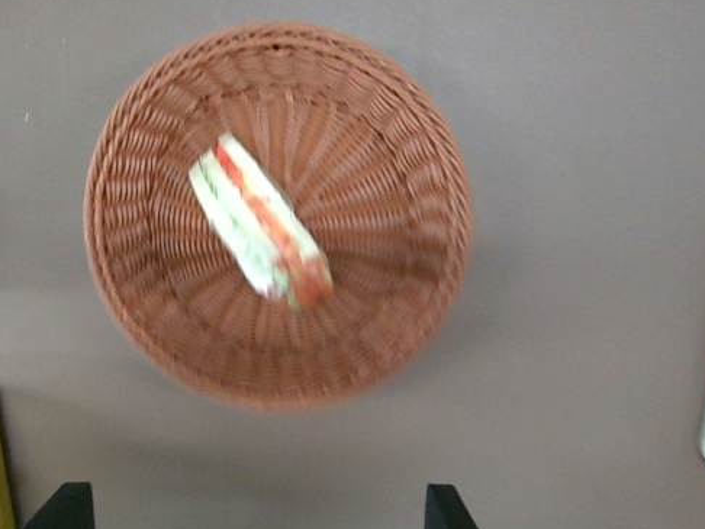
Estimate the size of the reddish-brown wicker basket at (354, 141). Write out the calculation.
Physical size ≈ 29.1 cm
Opposite edges: (94, 277), (459, 155)
Apparent size = √((459 − 94)² + (277 − 155)²) = 385 px
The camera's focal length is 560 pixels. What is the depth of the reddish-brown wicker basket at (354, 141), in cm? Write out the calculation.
Depth = focal length × physical size ÷ apparent size = 560 × 29.1 ÷ 385 = 42.3 cm
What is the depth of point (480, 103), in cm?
44.0
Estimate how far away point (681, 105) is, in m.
0.432
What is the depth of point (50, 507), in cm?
13.1
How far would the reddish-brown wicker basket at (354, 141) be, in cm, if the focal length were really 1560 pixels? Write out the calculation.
Depth = focal length × physical size ÷ apparent size = 1560 × 29.1 ÷ 385 = 117.9 cm
